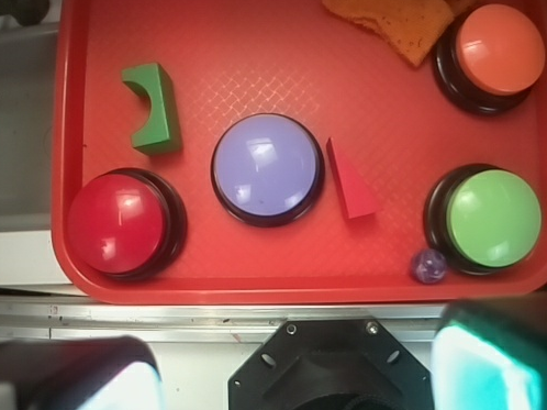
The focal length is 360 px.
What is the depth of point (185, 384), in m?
0.27
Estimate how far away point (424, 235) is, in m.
0.28
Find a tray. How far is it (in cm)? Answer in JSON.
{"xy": [254, 37], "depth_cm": 28.6}
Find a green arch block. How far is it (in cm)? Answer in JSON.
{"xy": [154, 108], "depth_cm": 25.8}
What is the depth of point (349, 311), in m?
0.28
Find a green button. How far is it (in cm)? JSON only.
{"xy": [494, 217], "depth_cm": 24.9}
